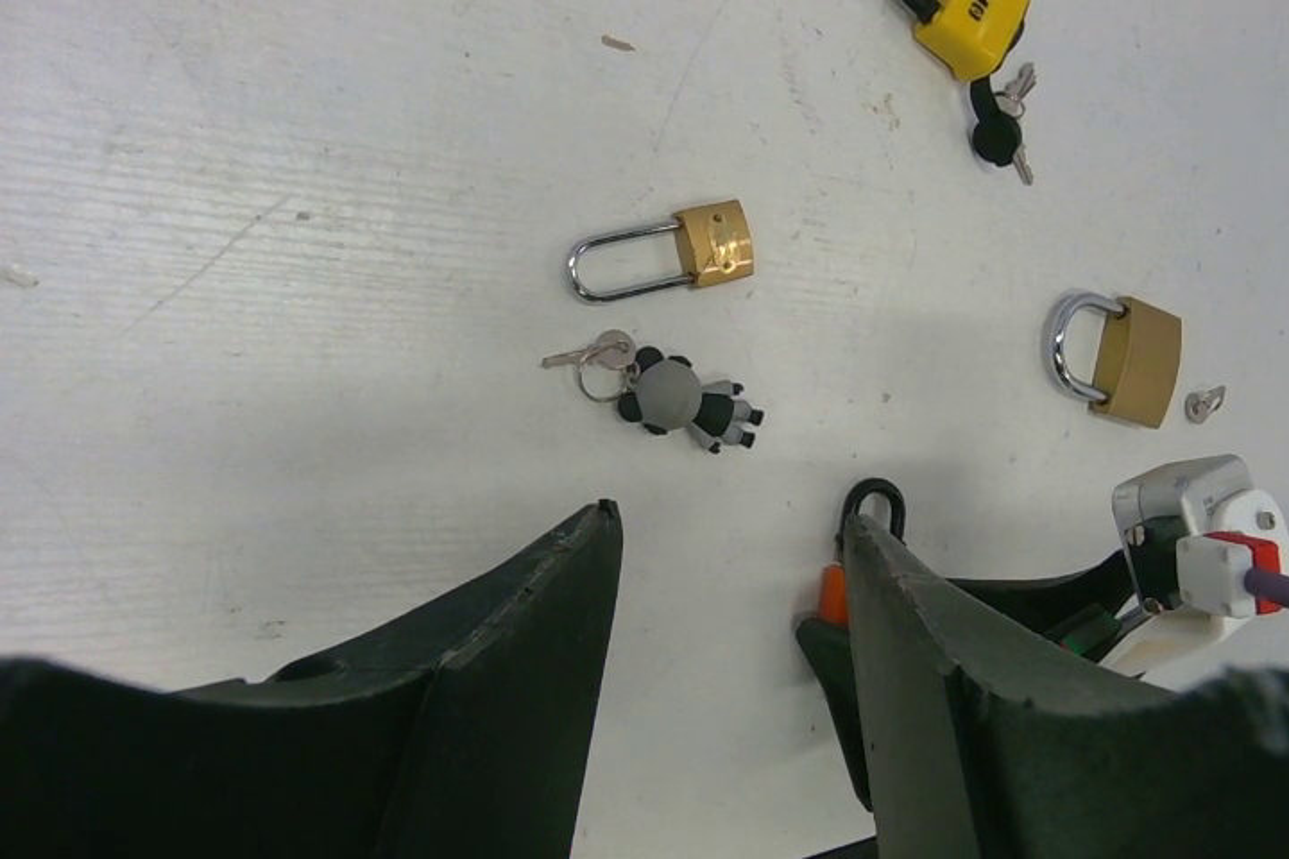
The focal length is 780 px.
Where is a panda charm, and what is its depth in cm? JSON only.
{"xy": [672, 403], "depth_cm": 29.2}
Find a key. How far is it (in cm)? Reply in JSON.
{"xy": [614, 348], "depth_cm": 29.0}
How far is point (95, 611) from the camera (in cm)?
22.2
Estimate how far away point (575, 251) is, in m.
0.279
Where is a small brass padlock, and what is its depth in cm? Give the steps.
Location: (713, 242)
Endpoints: (653, 224), (666, 287)
Apparent size = √((666 - 653)² + (287 - 224)²) = 64 px
True size ≈ 2.4 cm
Distance = focal length × true size / apparent size = 780 × 2.4 / 64 = 29.2 cm
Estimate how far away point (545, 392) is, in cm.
28.1
